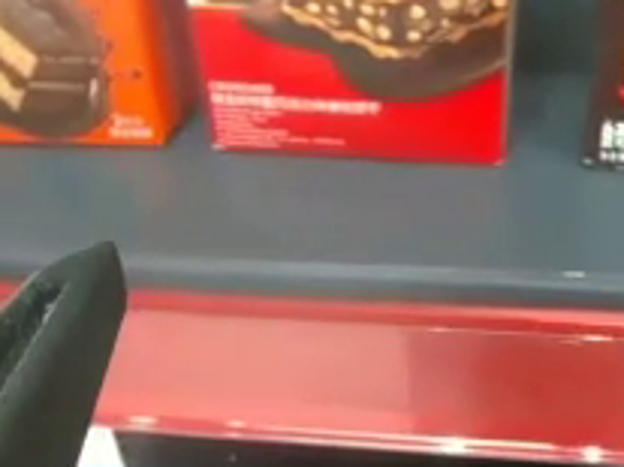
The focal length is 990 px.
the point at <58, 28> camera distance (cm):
32.6
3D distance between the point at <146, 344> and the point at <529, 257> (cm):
10.9
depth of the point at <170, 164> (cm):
33.5
